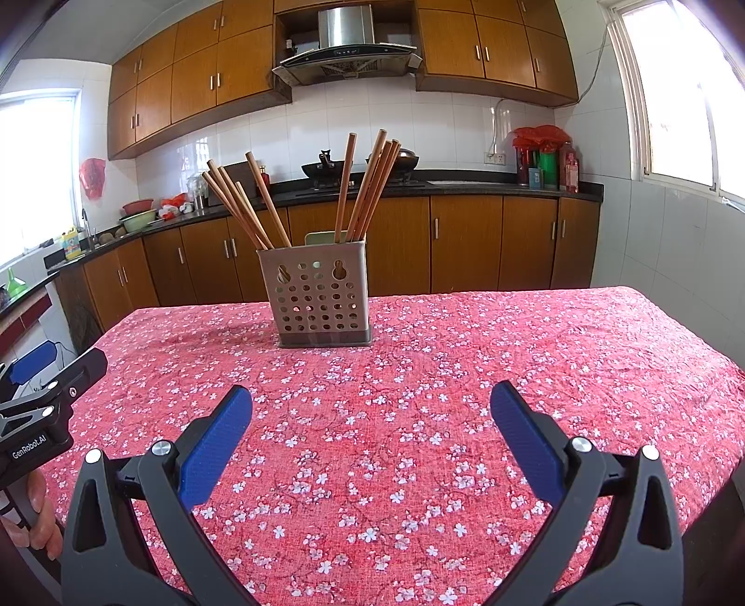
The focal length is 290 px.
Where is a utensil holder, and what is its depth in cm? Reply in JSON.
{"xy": [316, 283], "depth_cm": 34.1}
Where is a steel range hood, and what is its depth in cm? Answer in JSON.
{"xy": [366, 58], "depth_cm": 120.3}
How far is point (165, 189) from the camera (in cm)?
186.7
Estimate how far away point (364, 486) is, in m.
0.192
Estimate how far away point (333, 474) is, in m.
0.203
